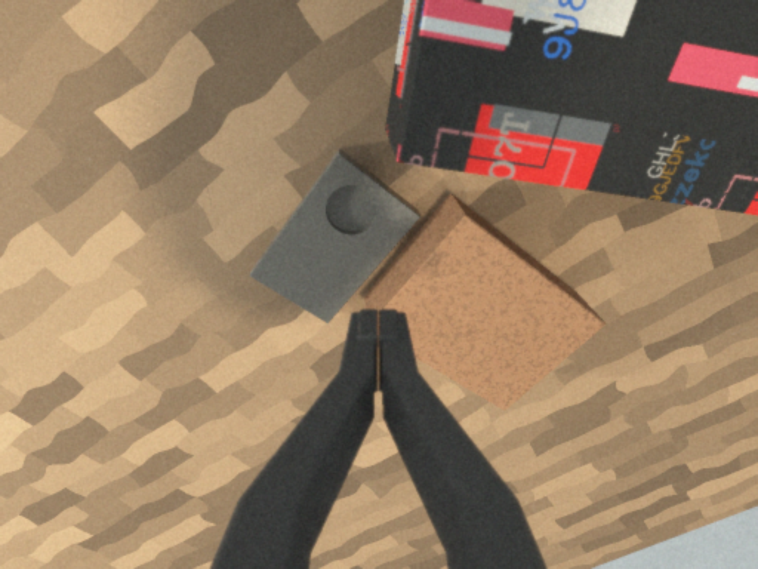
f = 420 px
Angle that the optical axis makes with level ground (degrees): 61°
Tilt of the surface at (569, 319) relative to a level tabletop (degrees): 0°
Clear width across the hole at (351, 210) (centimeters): 2.7 centimetres
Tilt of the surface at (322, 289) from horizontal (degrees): 0°
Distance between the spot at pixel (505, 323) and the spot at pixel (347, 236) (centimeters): 9.6 centimetres
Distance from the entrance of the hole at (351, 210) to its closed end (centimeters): 0.5 centimetres
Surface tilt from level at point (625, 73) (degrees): 0°
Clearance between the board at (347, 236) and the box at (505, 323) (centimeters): 0.8 centimetres
